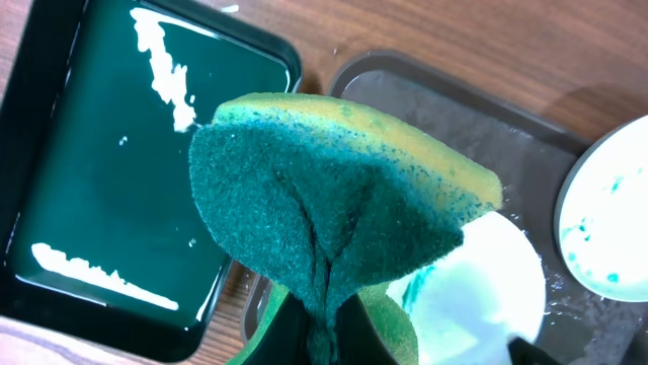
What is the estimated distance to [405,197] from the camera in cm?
6.7

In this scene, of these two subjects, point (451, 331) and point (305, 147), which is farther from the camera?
point (451, 331)

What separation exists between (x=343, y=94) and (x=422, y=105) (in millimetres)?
71

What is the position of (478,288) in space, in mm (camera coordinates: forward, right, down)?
(303, 142, 97)

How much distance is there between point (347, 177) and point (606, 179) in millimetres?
340

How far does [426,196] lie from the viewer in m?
0.07

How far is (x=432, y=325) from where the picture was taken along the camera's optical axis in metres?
0.31

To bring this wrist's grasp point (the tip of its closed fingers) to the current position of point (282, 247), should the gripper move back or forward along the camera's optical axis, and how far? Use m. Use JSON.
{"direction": "back", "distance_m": 0.018}

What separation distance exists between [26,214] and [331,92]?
0.27 metres

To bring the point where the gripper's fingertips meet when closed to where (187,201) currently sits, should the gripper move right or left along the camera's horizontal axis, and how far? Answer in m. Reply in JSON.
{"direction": "left", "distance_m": 0.117}

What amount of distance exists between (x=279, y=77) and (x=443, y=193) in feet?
0.78

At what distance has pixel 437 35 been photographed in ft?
0.94

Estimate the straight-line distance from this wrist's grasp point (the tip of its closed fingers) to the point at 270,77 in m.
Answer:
0.22

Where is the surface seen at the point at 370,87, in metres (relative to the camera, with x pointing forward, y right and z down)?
(0.285, 0.039, -0.083)

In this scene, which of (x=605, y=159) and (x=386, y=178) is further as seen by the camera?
(x=605, y=159)

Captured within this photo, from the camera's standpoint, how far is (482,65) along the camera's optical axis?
294 mm

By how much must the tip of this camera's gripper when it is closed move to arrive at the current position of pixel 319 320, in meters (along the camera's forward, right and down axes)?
(-0.021, 0.000, -0.003)

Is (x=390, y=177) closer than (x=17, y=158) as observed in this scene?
Yes

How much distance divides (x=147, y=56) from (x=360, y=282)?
275 mm

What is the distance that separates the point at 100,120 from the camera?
10.50 inches

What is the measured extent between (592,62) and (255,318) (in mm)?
392

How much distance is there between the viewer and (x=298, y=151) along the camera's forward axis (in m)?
0.07

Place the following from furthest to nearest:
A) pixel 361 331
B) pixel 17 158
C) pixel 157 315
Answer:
pixel 157 315
pixel 17 158
pixel 361 331

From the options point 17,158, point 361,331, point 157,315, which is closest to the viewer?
point 361,331

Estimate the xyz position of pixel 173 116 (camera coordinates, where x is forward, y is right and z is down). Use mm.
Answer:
(272, -126, -56)

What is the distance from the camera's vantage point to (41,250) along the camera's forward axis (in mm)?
274

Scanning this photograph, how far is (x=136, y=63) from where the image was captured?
26.4cm
